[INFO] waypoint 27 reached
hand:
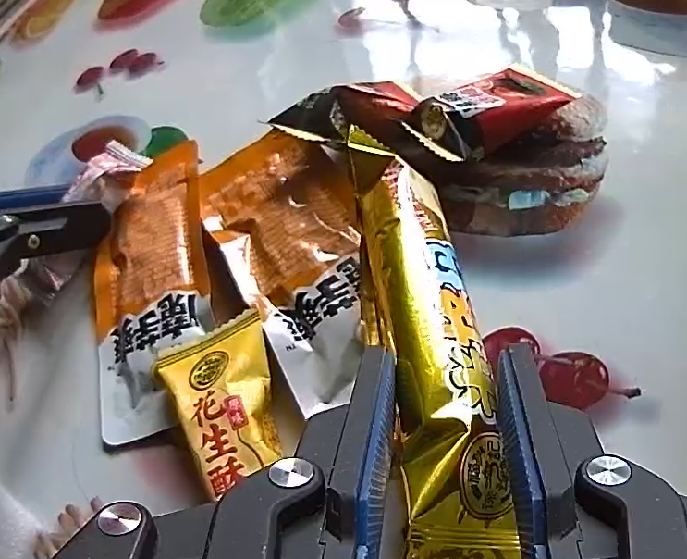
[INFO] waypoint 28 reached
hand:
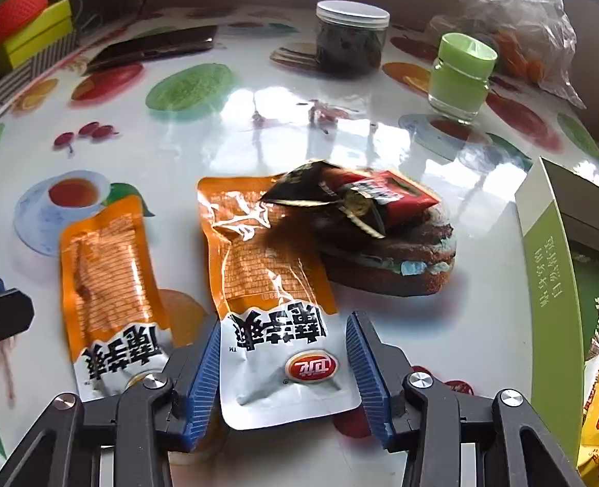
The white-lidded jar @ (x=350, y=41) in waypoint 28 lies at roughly 245 millimeters from the camera.
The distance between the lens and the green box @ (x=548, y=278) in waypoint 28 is 123 millimeters.
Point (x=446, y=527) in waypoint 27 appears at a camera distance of 107 millimeters.
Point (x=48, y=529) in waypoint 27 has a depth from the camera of 168 millimeters.
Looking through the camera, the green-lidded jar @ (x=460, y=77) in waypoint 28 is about 206 millimeters away.
